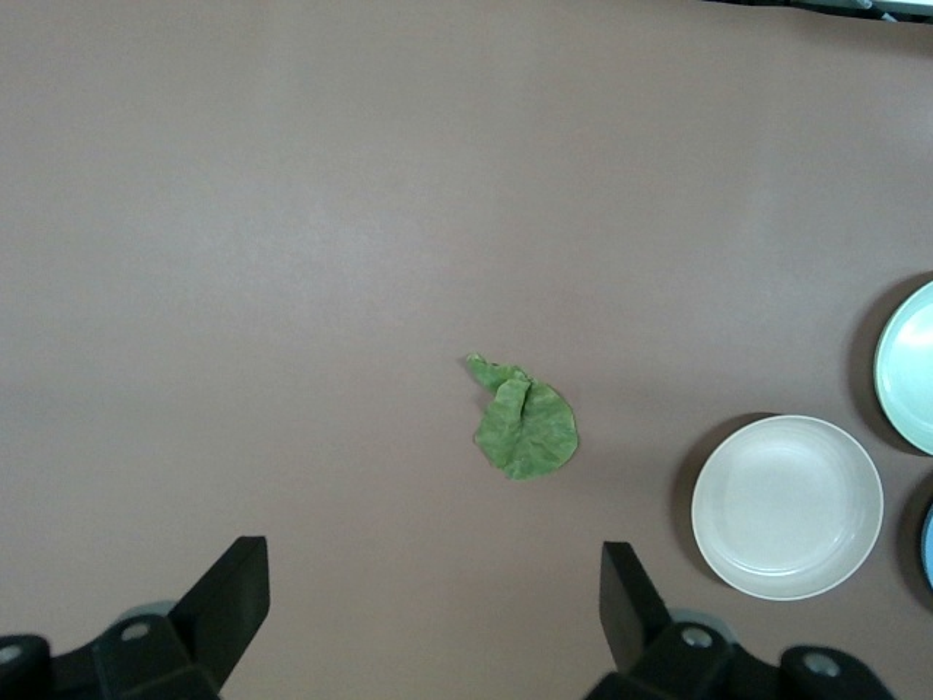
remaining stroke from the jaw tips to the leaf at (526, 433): 17 inches.
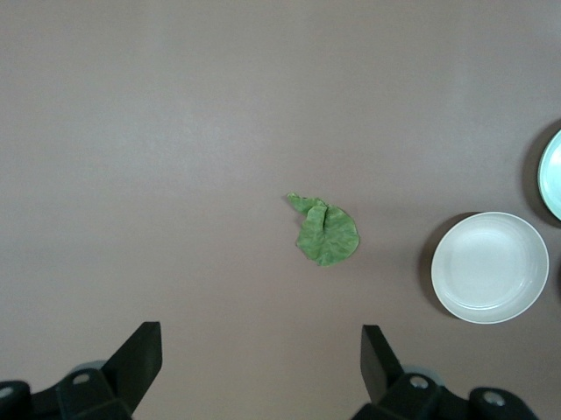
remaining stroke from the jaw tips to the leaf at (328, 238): 17 inches.
